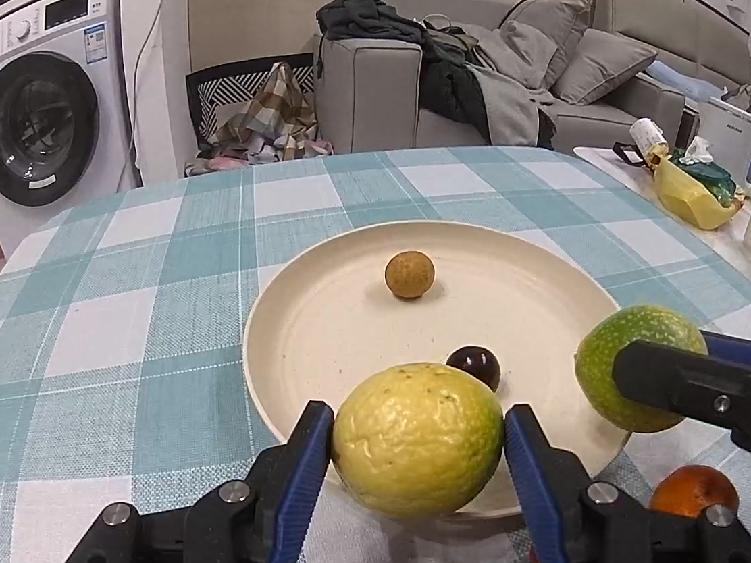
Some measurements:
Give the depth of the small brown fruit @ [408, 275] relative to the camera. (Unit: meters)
around 0.233 m
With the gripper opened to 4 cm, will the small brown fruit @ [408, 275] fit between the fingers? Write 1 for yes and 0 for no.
1
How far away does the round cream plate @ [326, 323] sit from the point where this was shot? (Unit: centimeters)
around 22.3 cm
